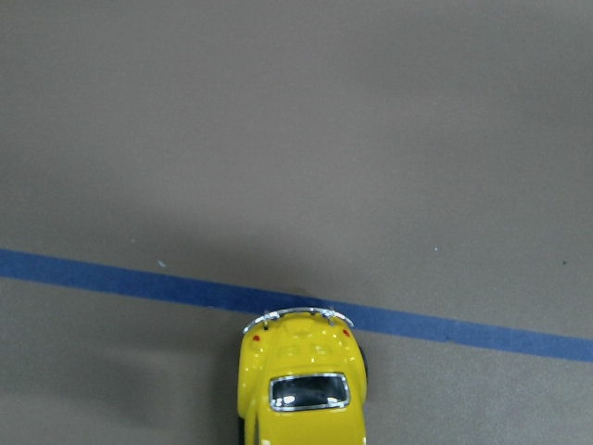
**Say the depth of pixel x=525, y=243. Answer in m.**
roughly 0.187 m

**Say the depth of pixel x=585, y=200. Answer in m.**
roughly 0.191 m

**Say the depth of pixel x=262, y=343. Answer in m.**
roughly 0.141 m

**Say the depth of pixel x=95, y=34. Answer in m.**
roughly 0.166 m

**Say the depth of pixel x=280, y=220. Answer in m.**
roughly 0.174 m

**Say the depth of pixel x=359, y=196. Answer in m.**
roughly 0.178 m

